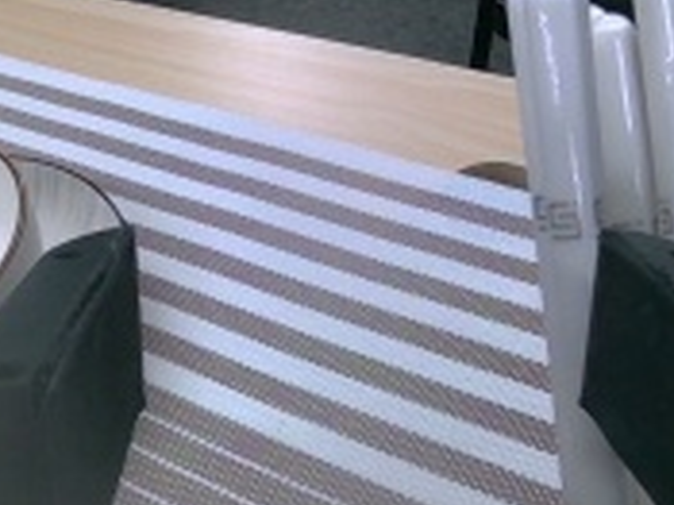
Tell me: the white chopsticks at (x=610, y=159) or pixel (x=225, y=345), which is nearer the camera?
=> The white chopsticks at (x=610, y=159) is nearer the lens.
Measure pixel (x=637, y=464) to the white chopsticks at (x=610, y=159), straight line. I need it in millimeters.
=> About 35mm apart.
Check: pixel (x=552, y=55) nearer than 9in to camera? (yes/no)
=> Yes.
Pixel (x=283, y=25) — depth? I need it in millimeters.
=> The camera is 1624mm from pixel (x=283, y=25).
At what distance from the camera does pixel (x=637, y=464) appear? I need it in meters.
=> Looks like 0.089m.
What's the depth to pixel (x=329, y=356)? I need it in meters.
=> The camera is 0.320m from pixel (x=329, y=356).
